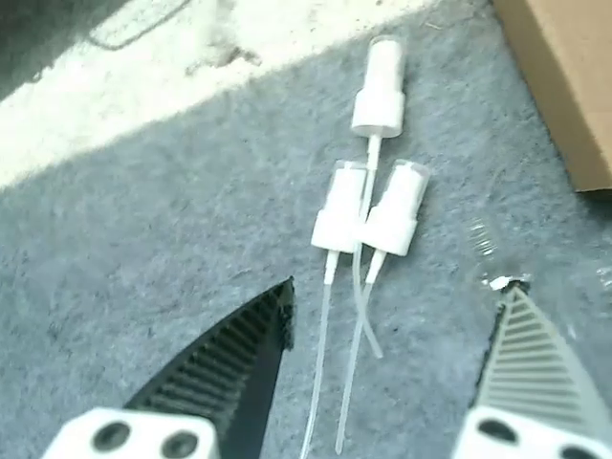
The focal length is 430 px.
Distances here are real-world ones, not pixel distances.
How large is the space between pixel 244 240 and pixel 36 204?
137 millimetres

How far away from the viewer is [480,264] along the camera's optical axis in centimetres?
20.2

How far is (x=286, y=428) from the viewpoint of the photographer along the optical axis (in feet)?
0.764

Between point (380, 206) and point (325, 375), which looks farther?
point (325, 375)

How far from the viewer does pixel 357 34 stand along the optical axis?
210 millimetres

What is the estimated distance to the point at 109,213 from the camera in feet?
0.827

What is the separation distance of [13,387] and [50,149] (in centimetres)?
15.6

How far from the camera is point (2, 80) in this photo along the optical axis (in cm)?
26.5

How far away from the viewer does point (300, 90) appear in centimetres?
21.9

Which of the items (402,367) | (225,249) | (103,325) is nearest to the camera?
(402,367)

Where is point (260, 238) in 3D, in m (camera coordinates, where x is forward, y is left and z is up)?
(0.229, 0.024, -0.005)

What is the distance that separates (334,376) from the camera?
0.224m

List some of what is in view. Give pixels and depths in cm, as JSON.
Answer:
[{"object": "spray tops", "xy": [391, 216], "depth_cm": 19.3}]

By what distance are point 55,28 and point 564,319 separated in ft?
1.026

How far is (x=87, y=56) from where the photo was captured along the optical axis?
24.9 centimetres

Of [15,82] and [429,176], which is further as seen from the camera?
[15,82]

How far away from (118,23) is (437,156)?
190 millimetres

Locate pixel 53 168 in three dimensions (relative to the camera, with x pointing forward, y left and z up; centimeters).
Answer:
(26.0, 15.1, 3.6)
